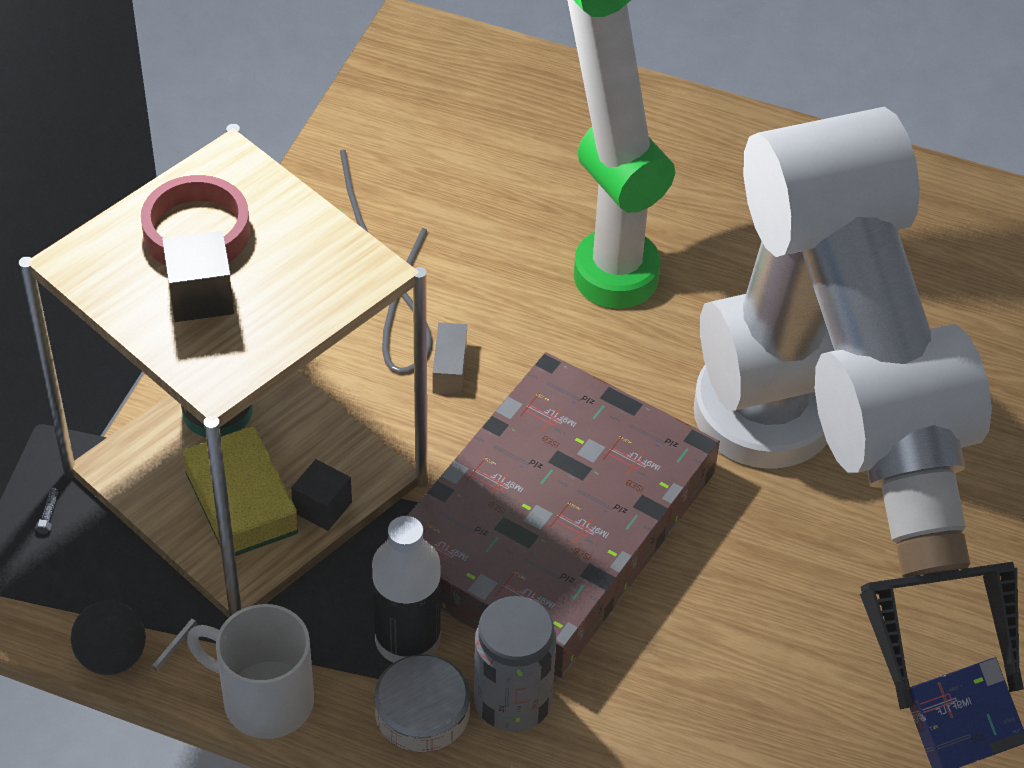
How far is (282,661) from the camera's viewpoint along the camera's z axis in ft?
6.787

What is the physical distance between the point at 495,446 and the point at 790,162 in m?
0.442

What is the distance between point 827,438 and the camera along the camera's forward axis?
2.010 meters

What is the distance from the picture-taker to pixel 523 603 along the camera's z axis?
1.976 metres

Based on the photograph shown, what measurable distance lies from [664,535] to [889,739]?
0.288 metres

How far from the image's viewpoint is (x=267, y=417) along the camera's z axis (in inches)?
88.00

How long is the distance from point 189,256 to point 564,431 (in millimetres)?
450

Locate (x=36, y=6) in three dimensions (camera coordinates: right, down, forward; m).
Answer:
(-0.544, -0.432, 2.606)

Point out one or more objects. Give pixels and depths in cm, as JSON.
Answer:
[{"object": "ball", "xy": [108, 637], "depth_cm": 201.6}, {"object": "mug", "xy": [261, 656], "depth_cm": 206.3}]

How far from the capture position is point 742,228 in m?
2.432

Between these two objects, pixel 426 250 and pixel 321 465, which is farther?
pixel 426 250

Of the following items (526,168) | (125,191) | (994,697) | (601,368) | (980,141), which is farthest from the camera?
(980,141)

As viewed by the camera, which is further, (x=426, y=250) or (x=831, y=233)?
(x=426, y=250)

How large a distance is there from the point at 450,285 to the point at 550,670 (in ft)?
1.747

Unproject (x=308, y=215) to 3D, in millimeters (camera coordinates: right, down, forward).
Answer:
(-180, -149, 2010)

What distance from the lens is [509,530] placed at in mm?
2109

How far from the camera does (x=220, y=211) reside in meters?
2.010

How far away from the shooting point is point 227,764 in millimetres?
2856
